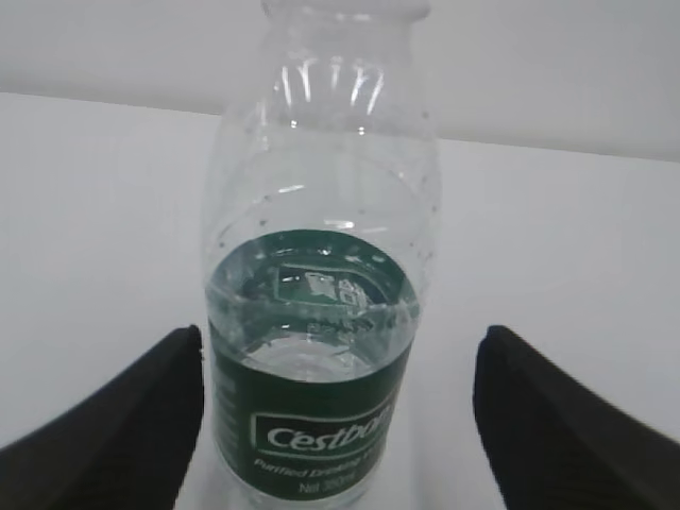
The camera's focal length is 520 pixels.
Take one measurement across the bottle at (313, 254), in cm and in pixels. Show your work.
Real size ≈ 12.6 cm
Edge pixels: (203, 254), (434, 254)
Apparent size = 434 - 203 = 231 px
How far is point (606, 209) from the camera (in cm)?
34.7
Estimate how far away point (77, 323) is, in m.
0.231
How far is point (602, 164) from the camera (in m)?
0.399
